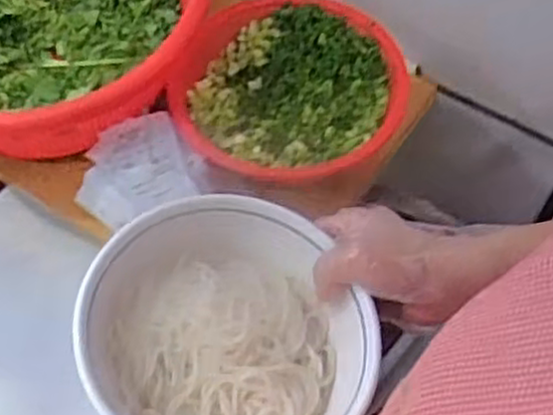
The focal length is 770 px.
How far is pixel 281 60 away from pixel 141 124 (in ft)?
0.48

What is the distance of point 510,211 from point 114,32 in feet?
1.50

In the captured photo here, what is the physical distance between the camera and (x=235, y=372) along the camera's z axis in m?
0.50

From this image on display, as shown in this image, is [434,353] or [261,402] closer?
[434,353]

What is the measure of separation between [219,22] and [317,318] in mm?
308

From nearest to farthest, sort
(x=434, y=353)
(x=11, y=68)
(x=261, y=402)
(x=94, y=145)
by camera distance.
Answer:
(x=434, y=353)
(x=261, y=402)
(x=94, y=145)
(x=11, y=68)

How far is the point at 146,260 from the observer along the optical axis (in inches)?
21.25

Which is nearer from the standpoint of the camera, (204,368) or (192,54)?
(204,368)

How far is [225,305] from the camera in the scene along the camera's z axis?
516mm

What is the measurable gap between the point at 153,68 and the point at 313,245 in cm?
21.4

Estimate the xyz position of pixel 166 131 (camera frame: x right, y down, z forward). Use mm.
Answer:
(-95, -65, 658)

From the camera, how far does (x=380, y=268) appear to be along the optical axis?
1.605 feet

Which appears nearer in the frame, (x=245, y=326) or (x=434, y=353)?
(x=434, y=353)

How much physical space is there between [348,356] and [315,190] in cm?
19.8

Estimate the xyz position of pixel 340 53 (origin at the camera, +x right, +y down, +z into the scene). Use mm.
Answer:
(57, -139, 702)

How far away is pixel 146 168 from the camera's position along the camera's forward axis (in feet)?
2.14

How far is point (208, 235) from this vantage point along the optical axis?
0.55 m

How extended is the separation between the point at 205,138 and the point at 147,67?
82mm

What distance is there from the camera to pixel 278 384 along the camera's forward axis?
1.644ft

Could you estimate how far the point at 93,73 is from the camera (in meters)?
0.73

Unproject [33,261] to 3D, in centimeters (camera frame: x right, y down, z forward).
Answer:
(-21.9, 4.8, 67.5)

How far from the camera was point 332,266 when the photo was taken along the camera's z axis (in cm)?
50.4

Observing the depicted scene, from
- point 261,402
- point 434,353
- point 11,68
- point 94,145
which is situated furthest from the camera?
point 11,68
